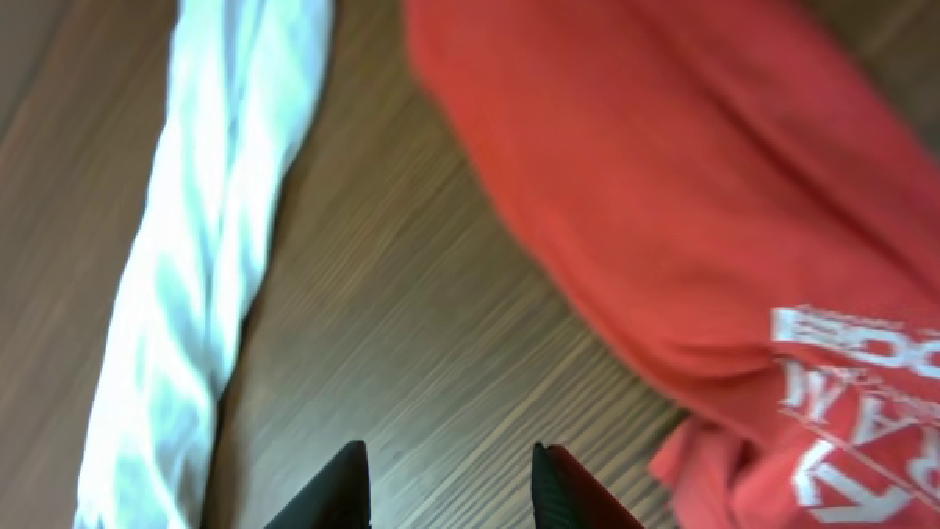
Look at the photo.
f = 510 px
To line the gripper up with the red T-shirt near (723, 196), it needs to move 11.1 cm to the right.
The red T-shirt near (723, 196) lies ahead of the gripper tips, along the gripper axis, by 14.2 cm.
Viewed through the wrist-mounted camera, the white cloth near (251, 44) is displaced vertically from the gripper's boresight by 7.5 cm up.
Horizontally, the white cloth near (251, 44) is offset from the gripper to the left.
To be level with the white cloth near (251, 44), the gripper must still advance 29.5 cm.
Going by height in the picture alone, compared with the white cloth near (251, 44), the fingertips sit lower.
